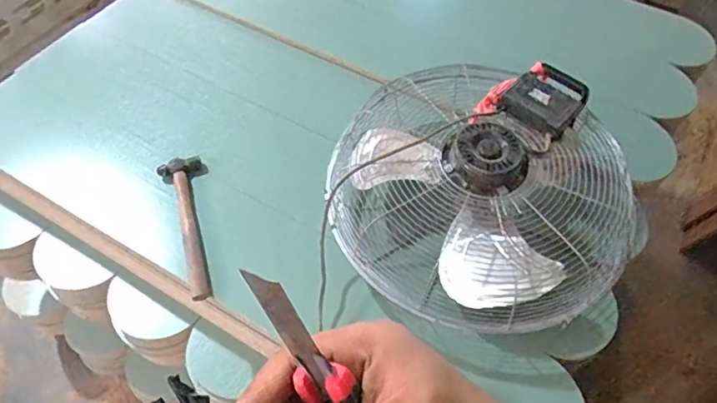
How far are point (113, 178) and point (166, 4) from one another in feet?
1.514

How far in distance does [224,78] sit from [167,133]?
0.616ft

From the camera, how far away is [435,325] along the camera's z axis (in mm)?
839

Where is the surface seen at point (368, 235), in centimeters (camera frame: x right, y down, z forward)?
(1.6, 5.7, 92.8)

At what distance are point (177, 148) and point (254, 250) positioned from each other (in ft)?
0.845

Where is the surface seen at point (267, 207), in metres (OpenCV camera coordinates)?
(-0.171, 0.012, 1.021)

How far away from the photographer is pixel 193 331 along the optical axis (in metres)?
0.965

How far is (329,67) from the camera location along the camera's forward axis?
3.952 ft

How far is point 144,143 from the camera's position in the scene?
3.459ft

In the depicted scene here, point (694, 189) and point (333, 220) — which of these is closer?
point (333, 220)

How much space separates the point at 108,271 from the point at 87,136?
0.266 metres

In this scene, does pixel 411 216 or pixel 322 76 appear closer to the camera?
pixel 411 216

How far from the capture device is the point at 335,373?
0.243 meters

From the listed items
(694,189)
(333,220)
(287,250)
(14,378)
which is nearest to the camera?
(333,220)

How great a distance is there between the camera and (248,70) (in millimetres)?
1185

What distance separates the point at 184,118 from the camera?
107.8 centimetres

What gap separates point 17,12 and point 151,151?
111.2 centimetres

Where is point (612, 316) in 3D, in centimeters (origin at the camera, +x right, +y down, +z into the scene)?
(41.7, 19.0, 89.6)

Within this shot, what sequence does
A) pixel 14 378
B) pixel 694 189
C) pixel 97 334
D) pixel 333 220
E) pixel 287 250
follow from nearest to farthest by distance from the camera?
pixel 333 220, pixel 287 250, pixel 97 334, pixel 14 378, pixel 694 189

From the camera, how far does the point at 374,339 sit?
0.260m

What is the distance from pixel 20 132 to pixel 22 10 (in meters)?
0.961

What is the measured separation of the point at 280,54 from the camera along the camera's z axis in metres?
1.218
